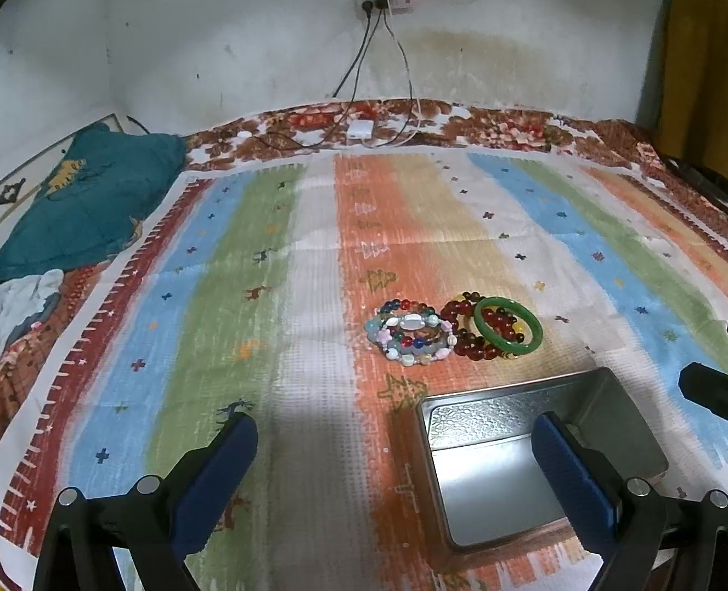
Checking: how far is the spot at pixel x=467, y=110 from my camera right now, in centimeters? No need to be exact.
94 centimeters
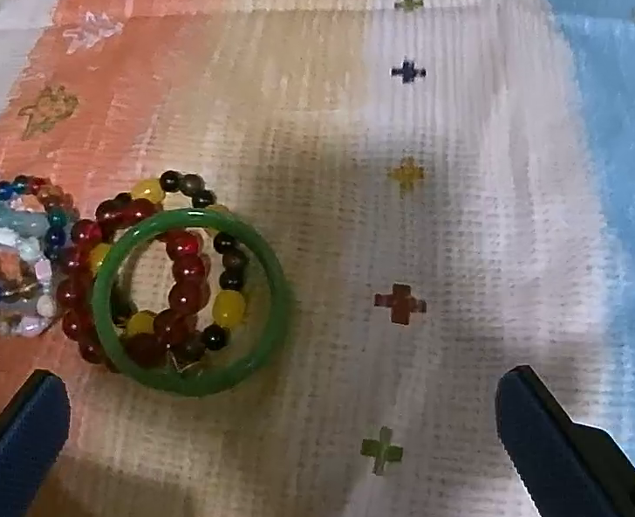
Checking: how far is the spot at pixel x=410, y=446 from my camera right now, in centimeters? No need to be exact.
17 centimeters
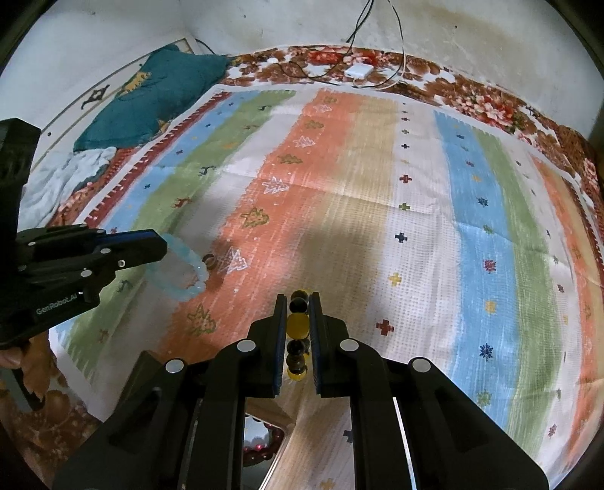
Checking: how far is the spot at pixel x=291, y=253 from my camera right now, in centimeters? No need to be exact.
27 centimeters
